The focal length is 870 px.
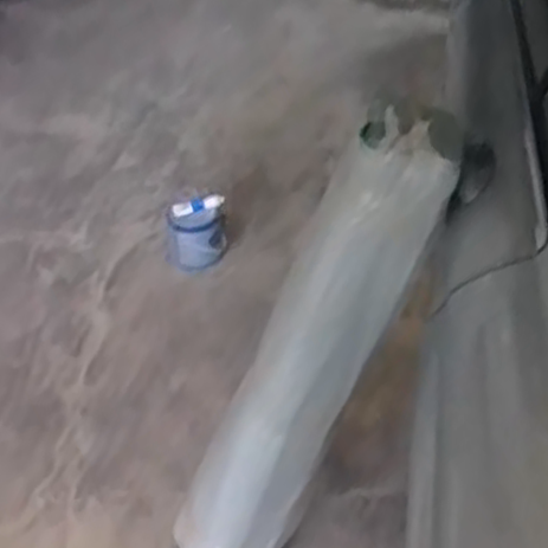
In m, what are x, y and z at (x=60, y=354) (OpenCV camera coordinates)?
(-0.586, 0.223, 2.421)

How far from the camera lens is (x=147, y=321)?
8.321 feet

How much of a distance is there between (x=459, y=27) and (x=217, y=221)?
0.923 metres

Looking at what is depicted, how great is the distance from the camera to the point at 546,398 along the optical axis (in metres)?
1.075

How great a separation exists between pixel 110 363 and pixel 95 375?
88mm

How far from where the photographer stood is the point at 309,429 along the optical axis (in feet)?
4.933

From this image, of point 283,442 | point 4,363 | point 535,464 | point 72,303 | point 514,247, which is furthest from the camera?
point 72,303

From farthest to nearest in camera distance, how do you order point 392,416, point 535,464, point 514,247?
1. point 392,416
2. point 514,247
3. point 535,464

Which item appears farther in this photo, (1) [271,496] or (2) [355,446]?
(2) [355,446]

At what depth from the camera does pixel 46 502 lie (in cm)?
196.4

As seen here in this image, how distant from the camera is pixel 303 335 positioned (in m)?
1.394

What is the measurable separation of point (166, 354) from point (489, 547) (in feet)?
4.988

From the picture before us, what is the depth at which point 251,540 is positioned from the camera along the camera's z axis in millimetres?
1653

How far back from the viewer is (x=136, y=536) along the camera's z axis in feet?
6.133

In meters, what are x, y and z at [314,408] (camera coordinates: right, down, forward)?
(0.069, 0.230, 1.469)

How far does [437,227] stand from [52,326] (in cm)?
148.3

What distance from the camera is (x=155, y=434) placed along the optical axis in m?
2.137

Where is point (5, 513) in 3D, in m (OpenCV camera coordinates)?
(-0.601, 0.535, 1.944)

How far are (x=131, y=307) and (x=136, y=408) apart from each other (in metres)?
0.478

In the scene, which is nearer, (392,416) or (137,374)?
(392,416)

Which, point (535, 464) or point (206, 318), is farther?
point (206, 318)

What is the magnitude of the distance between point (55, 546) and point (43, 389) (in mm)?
545

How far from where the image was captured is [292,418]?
1.467 meters
